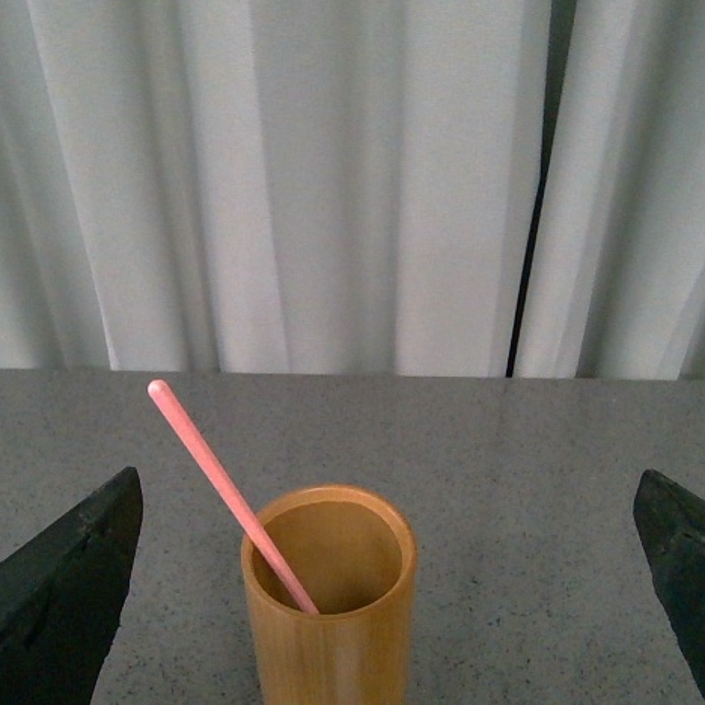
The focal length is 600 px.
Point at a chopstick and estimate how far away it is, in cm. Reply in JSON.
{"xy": [223, 488], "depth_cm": 26.4}
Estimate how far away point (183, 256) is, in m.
0.631
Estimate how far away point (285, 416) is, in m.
0.587
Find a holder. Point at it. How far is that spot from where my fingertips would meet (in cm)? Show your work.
Where the fingertips would meet: pixel (374, 486), depth: about 10.0 cm
Holder: pixel (330, 600), depth: about 34.4 cm
Forward = object depth - fingertip depth = 34.4 - 10.0 = 24.4 cm
Right of the fingertips: about -0.6 cm
Down from the fingertips: about 12.1 cm
Distance = sqrt(forward^2 + right^2 + down^2) = sqrt(24.4^2 + (-0.6)^2 + 12.1^2) = 27.2 cm
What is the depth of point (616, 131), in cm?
51.0
